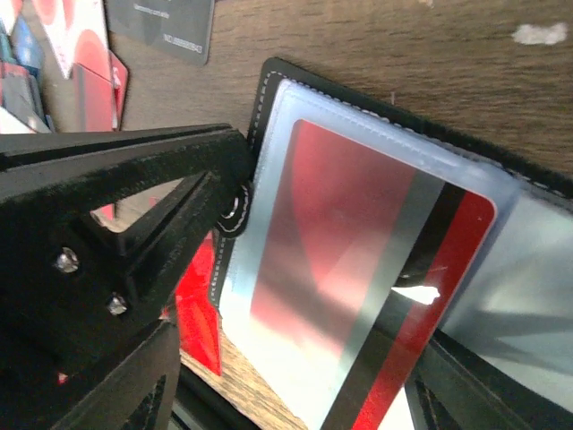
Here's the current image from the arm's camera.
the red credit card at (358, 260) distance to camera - 0.091 meters
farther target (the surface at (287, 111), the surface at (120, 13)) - The surface at (120, 13)
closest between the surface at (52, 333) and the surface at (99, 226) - The surface at (52, 333)
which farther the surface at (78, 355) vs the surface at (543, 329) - The surface at (78, 355)
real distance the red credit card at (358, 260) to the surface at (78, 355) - 0.080 meters
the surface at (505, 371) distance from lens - 0.077 meters
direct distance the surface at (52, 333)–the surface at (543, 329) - 0.113 meters
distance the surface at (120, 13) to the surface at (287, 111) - 0.127 meters
